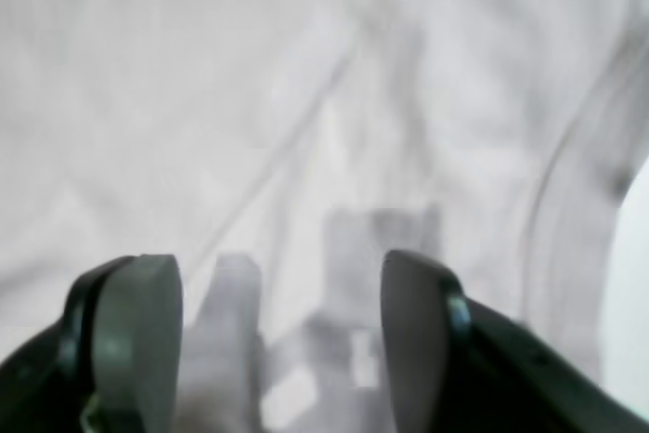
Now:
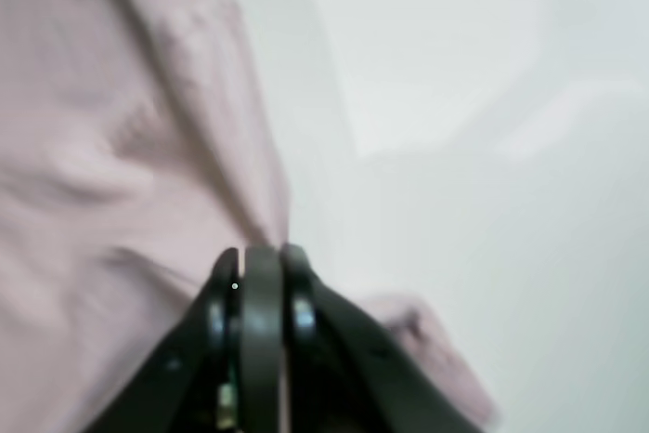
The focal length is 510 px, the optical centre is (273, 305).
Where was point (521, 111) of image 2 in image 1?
out of view
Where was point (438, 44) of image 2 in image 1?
out of view
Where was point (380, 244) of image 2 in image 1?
out of view
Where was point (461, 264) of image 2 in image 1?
out of view
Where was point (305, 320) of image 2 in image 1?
on the gripper
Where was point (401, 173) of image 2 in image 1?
out of view
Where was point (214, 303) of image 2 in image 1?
on the gripper
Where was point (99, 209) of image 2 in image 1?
out of view
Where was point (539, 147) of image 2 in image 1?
out of view
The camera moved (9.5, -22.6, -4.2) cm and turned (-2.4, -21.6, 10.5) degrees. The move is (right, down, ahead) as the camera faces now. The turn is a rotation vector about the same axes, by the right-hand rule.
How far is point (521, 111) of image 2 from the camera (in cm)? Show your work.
In image 1: out of view, so can't triangulate
Estimated depth ≈ 14.3 cm
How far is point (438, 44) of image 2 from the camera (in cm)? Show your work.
In image 1: out of view, so can't triangulate
Estimated depth ≈ 14.9 cm
